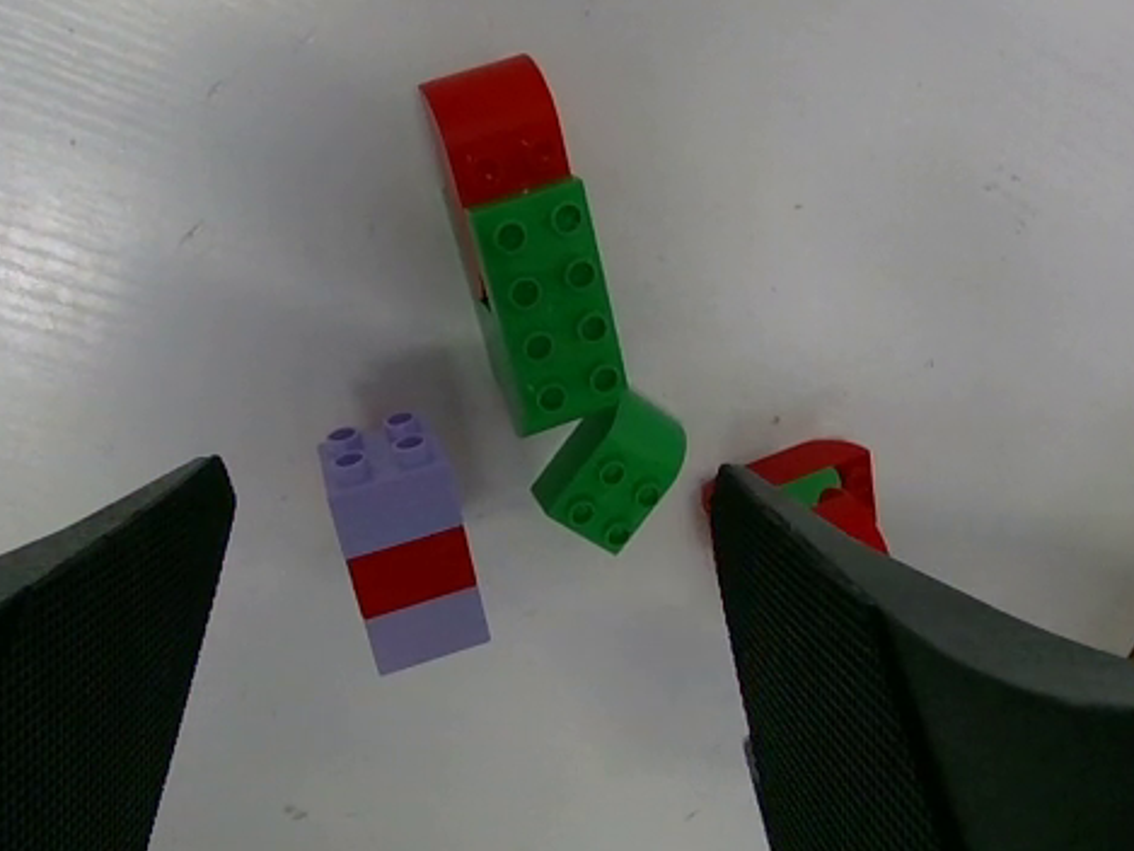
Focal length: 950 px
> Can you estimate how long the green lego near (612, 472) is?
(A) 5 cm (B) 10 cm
A
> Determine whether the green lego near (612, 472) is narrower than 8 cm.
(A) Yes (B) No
A
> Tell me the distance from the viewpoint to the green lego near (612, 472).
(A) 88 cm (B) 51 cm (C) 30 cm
C
